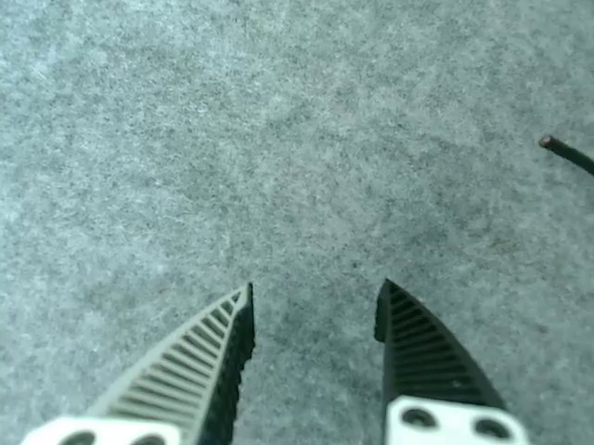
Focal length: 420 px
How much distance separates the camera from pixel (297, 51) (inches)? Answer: 6.9
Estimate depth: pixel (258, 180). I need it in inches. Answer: 6.5
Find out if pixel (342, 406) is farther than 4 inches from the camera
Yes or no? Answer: yes
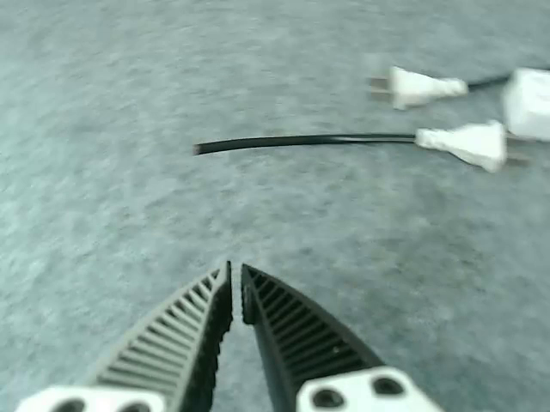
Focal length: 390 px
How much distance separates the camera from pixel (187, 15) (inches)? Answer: 12.1
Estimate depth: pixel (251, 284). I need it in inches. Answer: 4.6
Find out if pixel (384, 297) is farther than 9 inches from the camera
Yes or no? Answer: no
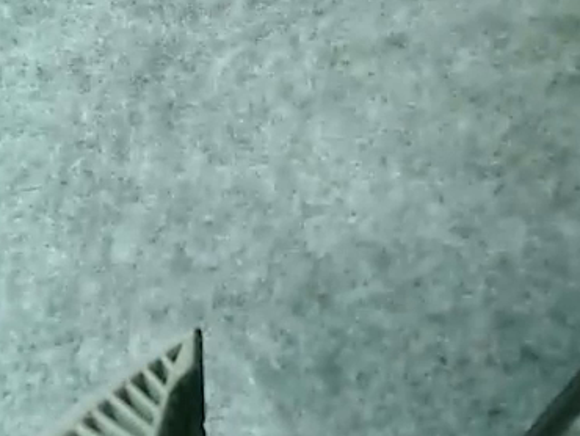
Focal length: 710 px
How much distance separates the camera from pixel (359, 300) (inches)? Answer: 6.3
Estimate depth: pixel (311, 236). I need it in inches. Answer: 6.5
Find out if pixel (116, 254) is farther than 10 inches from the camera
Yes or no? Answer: no
